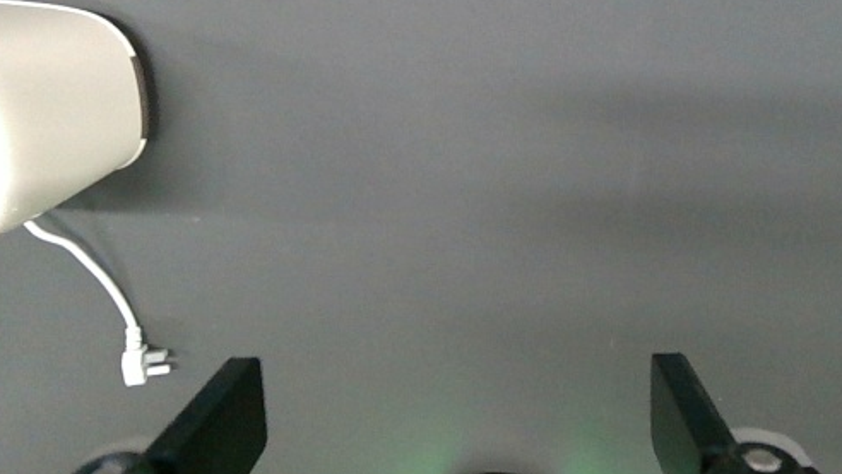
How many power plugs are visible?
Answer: Just one
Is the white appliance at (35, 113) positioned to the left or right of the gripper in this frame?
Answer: Left
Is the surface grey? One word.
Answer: Yes
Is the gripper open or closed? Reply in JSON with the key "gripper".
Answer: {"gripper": "open"}
